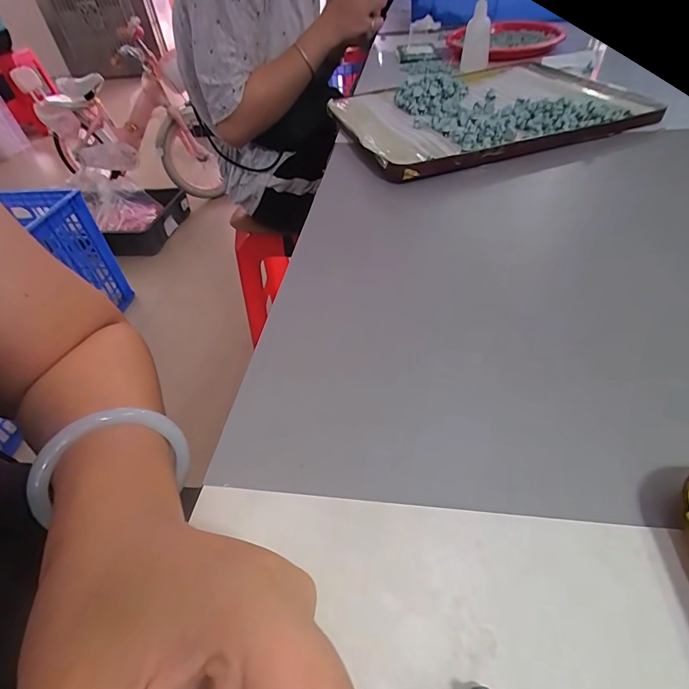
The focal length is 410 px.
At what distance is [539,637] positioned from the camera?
13.6cm

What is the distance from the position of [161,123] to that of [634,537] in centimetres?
244.9

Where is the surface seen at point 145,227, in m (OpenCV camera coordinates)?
(-0.923, -0.542, 1.881)

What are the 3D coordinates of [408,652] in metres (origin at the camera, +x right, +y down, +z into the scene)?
(0.022, 0.104, 0.137)

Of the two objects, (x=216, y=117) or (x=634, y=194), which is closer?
(x=634, y=194)

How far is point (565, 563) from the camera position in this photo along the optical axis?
5.88 inches

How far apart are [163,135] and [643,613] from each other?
2512 mm

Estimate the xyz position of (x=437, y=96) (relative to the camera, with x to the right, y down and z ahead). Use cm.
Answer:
(11.6, -30.9, 50.5)

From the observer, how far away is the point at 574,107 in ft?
1.405

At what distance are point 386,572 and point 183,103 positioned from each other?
2.351 meters

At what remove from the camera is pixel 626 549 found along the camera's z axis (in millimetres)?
152

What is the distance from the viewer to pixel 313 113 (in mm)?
762

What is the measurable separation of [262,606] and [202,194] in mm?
2423

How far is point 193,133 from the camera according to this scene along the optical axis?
2.046 meters

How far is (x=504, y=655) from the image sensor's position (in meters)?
0.133

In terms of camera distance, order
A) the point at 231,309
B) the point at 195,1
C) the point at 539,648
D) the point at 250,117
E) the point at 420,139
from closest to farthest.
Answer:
1. the point at 539,648
2. the point at 420,139
3. the point at 195,1
4. the point at 250,117
5. the point at 231,309

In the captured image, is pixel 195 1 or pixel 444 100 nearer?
pixel 444 100

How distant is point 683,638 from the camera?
13.3 centimetres

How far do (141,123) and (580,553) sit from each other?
2.596m

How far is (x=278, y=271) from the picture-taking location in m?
1.051

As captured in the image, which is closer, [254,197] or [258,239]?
[254,197]

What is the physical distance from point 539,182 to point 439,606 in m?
0.368

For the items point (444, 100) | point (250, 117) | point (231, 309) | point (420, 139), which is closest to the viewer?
point (420, 139)
